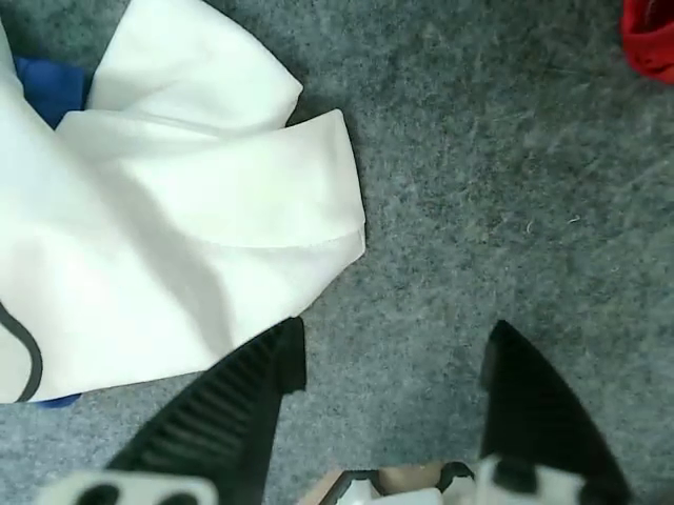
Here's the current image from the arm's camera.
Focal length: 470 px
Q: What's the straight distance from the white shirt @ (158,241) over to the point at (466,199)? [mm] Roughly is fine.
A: 122
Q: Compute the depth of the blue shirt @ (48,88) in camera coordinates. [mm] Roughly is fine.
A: 154
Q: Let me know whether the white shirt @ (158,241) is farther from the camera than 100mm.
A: yes
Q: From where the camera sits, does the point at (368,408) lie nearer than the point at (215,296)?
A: no
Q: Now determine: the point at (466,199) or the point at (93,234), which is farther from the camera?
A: point at (466,199)
